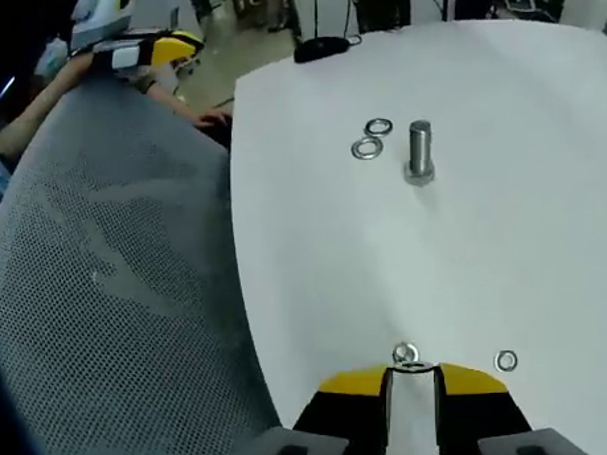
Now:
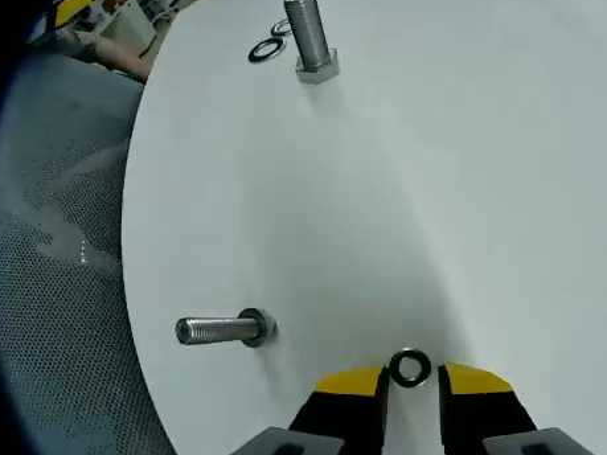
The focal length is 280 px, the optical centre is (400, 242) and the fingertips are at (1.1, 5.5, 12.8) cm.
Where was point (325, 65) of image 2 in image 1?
[428, 174]
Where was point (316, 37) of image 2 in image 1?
[425, 155]
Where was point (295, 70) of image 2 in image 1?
[403, 173]
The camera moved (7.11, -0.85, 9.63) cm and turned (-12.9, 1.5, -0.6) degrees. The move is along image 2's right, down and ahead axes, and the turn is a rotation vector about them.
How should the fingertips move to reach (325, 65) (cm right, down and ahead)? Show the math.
Same point in image 1: (428, 174)
Lens distortion: too large to triangulate
Depth by eye: about 15.7 cm
Right of the camera: about -5.1 cm
Down from the camera: about -12.0 cm
From the fingertips = (right, down, depth) - fingertips = (-5.1, -12.0, 15.7) - (1.1, 5.5, 12.8) = (-6.2, -17.5, 2.9) cm
Between the fingers? no
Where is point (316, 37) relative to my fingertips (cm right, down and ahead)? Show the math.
Same point in image 1: (425, 155)
Lens distortion: too large to triangulate
Depth by eye: about 13.5 cm
Right of the camera: about -5.3 cm
Down from the camera: about -12.9 cm
From the fingertips = (right, down, depth) - fingertips = (-5.3, -12.9, 13.5) - (1.1, 5.5, 12.8) = (-6.4, -18.4, 0.7) cm
Between the fingers? no
